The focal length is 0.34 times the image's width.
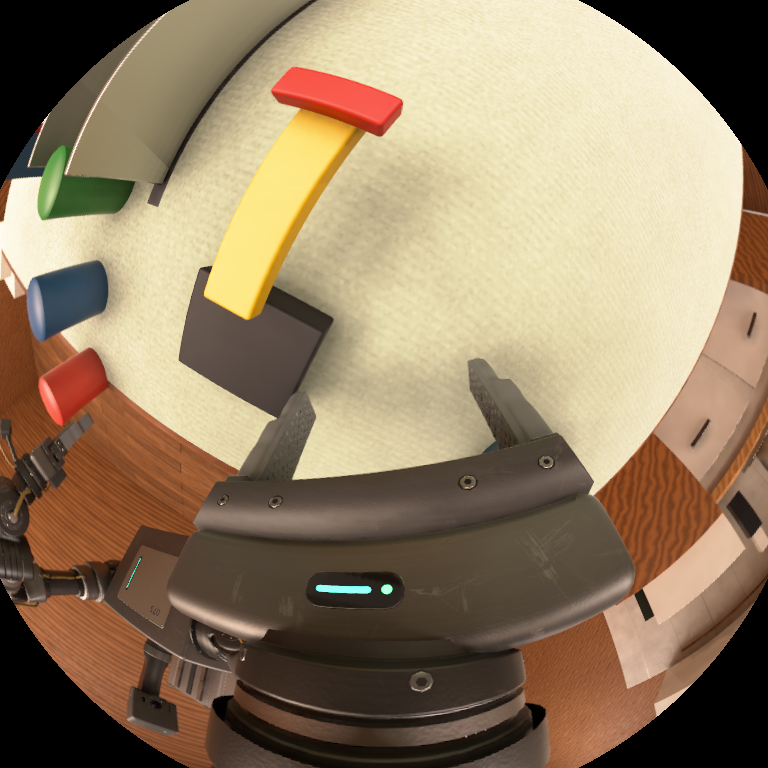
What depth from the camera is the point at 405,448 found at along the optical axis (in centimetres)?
22.0

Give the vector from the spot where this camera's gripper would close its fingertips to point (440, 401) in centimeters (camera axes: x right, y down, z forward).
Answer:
(4.2, 1.0, 4.6)

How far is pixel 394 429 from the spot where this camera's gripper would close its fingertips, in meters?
0.067

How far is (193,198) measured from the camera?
119 mm

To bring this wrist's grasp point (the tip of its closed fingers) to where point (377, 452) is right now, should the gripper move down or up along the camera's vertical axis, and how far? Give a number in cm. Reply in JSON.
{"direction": "down", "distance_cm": 5.6}

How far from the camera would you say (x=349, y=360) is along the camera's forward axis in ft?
0.598

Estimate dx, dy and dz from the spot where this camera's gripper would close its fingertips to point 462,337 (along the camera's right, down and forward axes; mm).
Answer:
(53, -36, 22)

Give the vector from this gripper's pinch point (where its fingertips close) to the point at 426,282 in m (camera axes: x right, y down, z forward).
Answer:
(0.025, -0.069, 0.005)

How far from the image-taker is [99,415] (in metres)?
1.183

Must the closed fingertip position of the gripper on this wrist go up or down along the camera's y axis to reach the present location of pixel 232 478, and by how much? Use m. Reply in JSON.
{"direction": "down", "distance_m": 0.034}

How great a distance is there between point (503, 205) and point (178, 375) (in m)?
0.294

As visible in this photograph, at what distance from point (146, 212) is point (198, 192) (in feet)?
0.204

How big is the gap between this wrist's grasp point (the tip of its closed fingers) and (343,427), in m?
0.074

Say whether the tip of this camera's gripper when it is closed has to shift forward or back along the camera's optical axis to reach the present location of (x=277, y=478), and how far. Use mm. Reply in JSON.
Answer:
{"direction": "back", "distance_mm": 50}

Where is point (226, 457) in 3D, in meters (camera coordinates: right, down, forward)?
(-0.164, 0.077, 0.229)

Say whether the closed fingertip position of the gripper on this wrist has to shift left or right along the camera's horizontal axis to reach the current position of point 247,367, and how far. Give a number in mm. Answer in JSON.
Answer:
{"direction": "left", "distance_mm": 87}

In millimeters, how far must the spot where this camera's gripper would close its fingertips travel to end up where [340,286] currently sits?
73

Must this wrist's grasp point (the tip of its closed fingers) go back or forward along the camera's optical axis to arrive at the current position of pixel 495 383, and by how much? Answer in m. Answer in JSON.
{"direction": "back", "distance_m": 0.041}

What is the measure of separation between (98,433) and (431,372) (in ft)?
9.402

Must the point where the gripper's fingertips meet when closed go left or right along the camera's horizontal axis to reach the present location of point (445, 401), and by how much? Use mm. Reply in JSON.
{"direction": "right", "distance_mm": 46}
